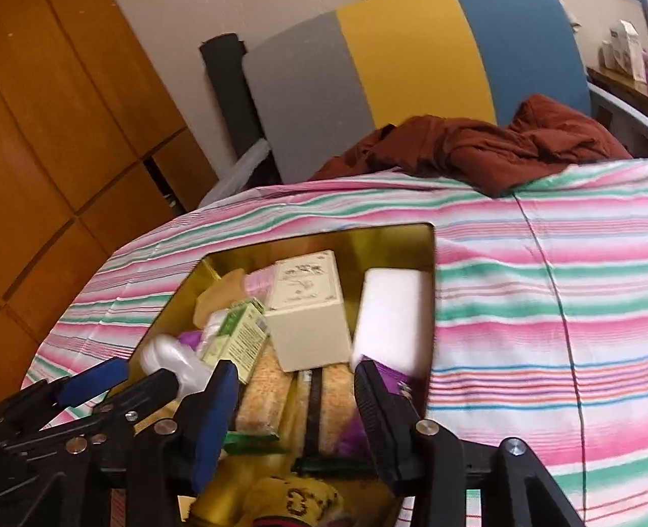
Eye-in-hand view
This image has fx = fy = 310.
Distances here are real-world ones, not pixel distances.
direct distance the spot at (217, 399)–the spot at (190, 429) = 1.8 centimeters
nearer the camera, the spot at (473, 89) or the spot at (217, 399) = the spot at (217, 399)
measured depth of the spot at (190, 429) = 7.0 centimeters
extra depth of the spot at (368, 257) over the spot at (385, 310) = 7.1 centimeters
est. distance the spot at (368, 257) to the spot at (385, 310) = 8.1 centimeters
